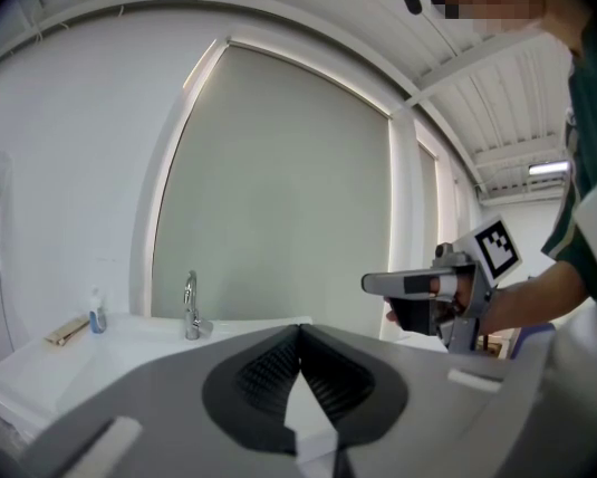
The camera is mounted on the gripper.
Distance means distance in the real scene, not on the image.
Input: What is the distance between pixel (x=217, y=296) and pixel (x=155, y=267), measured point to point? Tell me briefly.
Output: Estimated: 30.5 cm.
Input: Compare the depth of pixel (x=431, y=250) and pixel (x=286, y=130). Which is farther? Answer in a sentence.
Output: I think pixel (x=431, y=250).
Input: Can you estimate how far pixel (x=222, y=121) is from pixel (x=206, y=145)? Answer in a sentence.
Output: My estimate is 17.1 cm.
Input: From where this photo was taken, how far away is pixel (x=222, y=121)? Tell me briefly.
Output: Looks like 73.1 cm.
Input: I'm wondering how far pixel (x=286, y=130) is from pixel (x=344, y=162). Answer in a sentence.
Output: That's roughly 42.7 cm.
